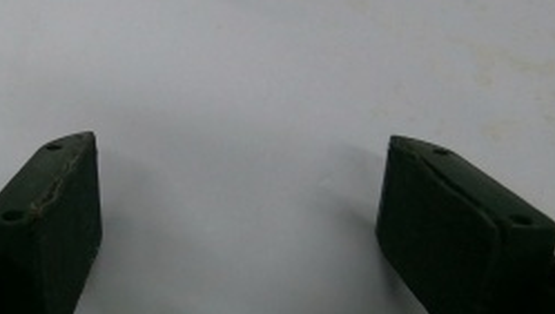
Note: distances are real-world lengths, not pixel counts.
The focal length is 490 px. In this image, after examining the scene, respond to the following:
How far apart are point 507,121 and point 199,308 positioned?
0.091 metres

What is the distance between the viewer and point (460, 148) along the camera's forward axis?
0.417 ft

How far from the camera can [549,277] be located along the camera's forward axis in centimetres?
7.1

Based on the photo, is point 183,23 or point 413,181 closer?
point 413,181

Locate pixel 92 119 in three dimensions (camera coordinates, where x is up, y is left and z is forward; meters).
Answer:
(0.009, 0.046, 0.115)

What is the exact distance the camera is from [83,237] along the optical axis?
0.256 feet

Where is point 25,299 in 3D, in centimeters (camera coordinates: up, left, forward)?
(-1.9, 3.4, 6.1)

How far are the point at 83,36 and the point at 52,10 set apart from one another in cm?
1.4

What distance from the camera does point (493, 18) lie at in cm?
15.1

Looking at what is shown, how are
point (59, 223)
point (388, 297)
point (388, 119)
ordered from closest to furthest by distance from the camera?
point (59, 223), point (388, 297), point (388, 119)

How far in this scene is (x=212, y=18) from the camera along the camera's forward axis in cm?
13.6

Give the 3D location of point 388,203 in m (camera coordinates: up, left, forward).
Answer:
(-0.009, -0.020, 0.093)

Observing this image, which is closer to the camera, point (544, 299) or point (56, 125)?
point (544, 299)

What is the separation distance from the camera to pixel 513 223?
2.69 inches

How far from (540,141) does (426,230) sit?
0.216 ft

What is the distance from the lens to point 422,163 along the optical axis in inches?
3.35

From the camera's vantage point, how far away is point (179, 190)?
0.360ft

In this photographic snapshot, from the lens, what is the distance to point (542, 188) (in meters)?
0.125

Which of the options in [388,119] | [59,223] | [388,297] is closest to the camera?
[59,223]

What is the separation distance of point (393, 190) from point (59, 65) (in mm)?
89

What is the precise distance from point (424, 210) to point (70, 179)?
0.187 ft

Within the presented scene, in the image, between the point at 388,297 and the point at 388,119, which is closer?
the point at 388,297

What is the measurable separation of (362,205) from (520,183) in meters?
0.039
